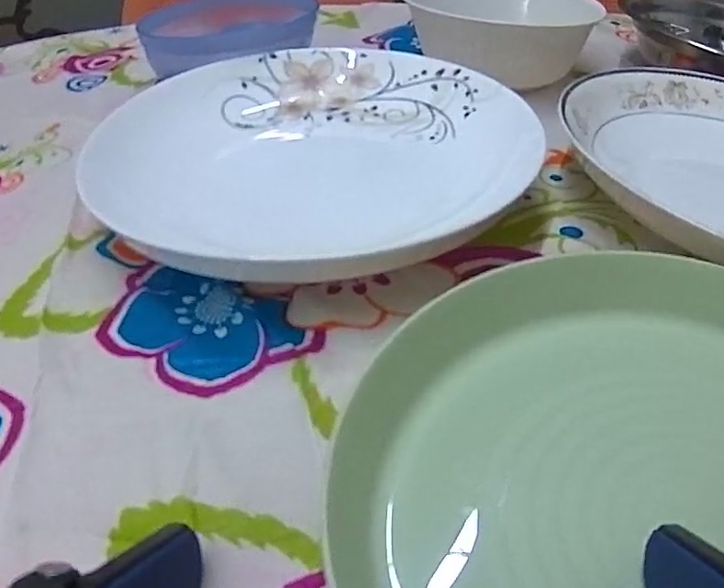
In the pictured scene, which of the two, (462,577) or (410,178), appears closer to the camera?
(462,577)

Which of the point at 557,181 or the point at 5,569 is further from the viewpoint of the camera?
the point at 557,181

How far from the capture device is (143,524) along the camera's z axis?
0.526ft

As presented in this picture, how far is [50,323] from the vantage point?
221mm

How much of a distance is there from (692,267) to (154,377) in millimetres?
174

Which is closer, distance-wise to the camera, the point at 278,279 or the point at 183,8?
the point at 278,279

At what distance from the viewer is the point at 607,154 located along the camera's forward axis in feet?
0.967

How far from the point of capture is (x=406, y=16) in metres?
0.481

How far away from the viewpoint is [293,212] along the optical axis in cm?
26.7

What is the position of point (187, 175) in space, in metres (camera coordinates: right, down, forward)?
(-0.075, -0.052, 0.286)

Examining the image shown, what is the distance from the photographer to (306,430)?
183 mm

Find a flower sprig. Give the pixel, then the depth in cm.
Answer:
[305, 83], 33.2 cm

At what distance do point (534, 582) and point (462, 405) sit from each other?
5.6 cm

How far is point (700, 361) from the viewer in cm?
20.0

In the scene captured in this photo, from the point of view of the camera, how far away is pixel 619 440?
177 millimetres

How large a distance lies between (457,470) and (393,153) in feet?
0.562

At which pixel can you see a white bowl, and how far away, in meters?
[500,27], 0.321 meters

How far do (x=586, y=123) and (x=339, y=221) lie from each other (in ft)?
0.405

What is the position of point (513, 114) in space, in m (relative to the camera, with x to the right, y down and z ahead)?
(0.062, -0.076, 0.275)

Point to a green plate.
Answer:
(592, 452)

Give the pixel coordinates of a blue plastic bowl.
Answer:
(227, 27)
